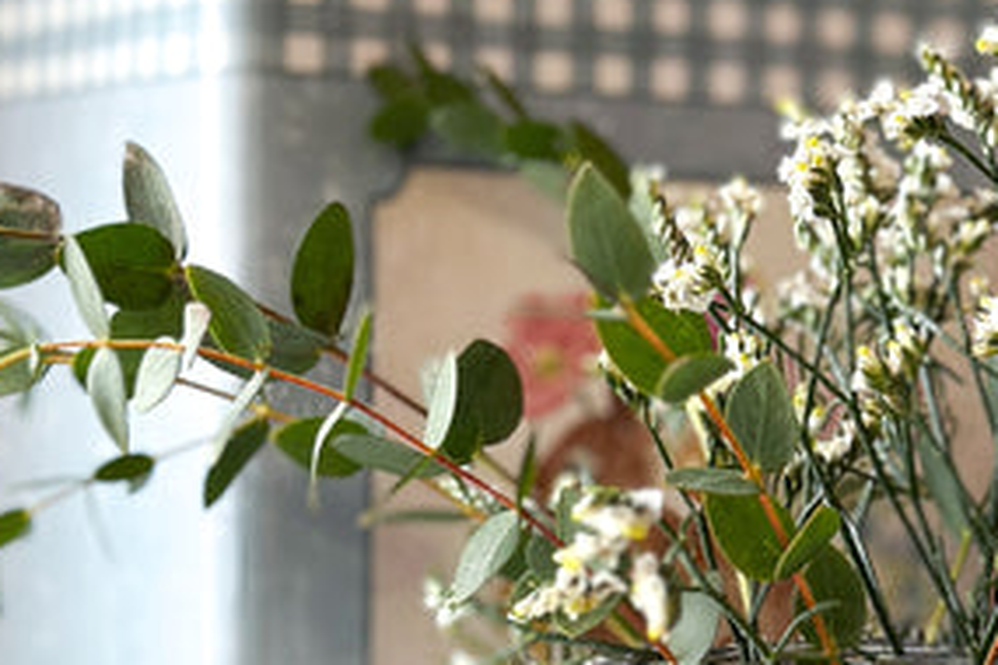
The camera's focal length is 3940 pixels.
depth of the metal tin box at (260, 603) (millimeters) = 716
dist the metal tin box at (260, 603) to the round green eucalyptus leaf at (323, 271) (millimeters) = 115
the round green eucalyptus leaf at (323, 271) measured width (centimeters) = 0.9
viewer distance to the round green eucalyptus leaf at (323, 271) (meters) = 0.617
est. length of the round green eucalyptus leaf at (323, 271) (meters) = 0.021
